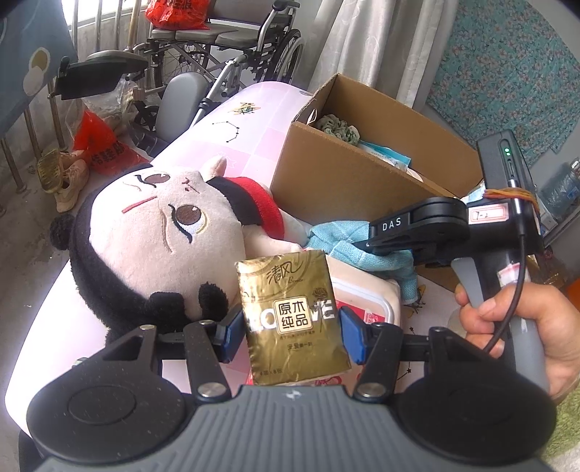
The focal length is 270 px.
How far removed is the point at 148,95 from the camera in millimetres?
935

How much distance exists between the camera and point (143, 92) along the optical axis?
88.3 centimetres

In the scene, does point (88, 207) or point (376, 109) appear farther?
point (376, 109)

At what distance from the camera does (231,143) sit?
0.39 meters

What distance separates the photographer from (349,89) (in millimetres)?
437

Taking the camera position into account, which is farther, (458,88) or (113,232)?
(458,88)

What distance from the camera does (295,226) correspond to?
26.7 centimetres

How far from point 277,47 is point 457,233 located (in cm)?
116.9

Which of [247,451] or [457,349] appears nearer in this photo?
[247,451]

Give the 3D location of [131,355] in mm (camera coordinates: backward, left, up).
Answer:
(-74, 53, -37)

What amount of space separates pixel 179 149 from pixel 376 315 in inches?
13.52

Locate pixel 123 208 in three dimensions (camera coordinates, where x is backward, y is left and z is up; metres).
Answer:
(-0.149, 0.108, 0.024)

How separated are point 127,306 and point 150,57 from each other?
3.994 feet

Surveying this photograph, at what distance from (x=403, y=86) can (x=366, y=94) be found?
0.52 m

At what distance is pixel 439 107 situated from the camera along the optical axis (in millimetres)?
1280

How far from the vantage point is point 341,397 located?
0.06 m

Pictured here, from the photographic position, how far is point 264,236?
22.1 cm

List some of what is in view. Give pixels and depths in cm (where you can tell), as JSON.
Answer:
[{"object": "big plush doll", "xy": [156, 232], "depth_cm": 14.9}, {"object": "wheelchair", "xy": [217, 47]}, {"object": "pink-and-white wipes pack", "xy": [366, 294], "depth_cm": 22.4}, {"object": "gold tissue pack", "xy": [286, 290], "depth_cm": 12.9}, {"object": "cardboard box", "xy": [336, 174], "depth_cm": 26.6}, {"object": "pink table", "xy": [253, 131], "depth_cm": 42.1}]
